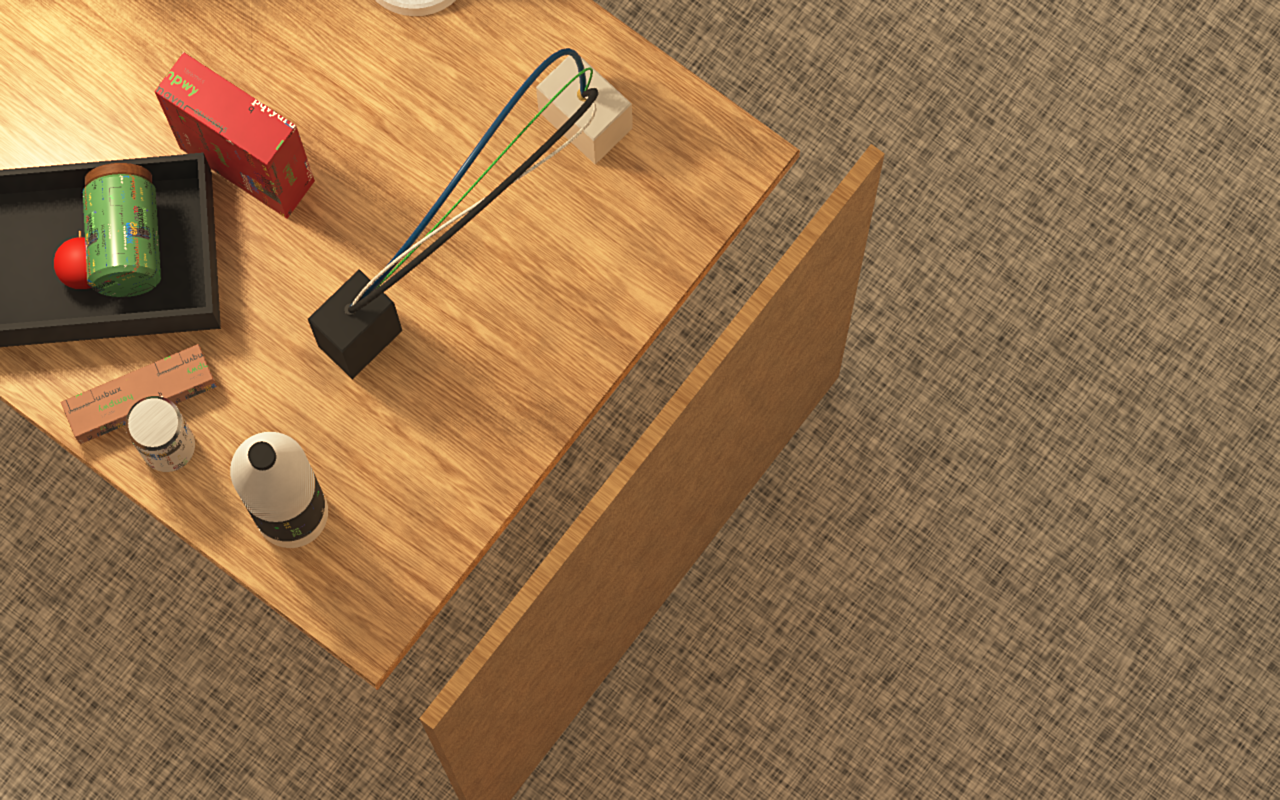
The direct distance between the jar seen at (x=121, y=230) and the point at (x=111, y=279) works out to 0.2 ft.
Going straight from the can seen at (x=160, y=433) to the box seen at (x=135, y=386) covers 0.4 ft.
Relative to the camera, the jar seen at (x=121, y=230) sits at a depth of 13.1 ft.
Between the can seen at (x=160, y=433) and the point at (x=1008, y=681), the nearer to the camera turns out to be the can seen at (x=160, y=433).
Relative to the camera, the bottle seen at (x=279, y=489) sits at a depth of 12.4 ft.
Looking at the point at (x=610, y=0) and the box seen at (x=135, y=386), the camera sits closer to the box seen at (x=135, y=386).
